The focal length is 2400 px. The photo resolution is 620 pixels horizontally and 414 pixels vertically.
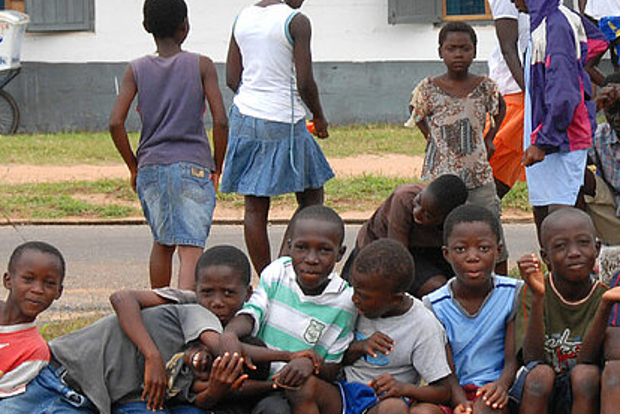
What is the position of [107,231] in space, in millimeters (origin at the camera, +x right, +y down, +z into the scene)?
(-1603, 195, 18977)

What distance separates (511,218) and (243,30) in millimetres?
7392

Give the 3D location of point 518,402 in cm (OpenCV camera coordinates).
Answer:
(71, 66, 811)

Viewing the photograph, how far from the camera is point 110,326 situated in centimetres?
839

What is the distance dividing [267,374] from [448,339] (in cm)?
66

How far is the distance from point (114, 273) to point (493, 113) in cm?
471

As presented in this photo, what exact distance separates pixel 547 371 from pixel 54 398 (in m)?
1.68

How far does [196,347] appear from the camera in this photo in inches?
324

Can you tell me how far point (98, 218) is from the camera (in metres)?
19.7

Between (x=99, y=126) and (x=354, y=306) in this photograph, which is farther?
(x=99, y=126)

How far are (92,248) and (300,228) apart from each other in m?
9.28

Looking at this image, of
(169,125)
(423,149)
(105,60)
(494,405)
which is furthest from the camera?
(105,60)

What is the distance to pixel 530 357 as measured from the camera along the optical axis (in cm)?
817

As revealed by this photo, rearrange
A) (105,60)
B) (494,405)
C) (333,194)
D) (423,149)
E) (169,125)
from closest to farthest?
(494,405)
(169,125)
(333,194)
(423,149)
(105,60)

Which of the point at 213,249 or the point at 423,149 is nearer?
the point at 213,249

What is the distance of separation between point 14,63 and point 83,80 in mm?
1382

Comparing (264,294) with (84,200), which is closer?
(264,294)

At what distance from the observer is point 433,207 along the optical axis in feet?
33.0

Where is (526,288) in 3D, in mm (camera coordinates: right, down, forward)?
(744, 281, 8254)

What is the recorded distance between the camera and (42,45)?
91.8 feet

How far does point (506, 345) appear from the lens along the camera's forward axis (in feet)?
27.2

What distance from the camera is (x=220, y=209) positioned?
787 inches

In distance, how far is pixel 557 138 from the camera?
11529 millimetres
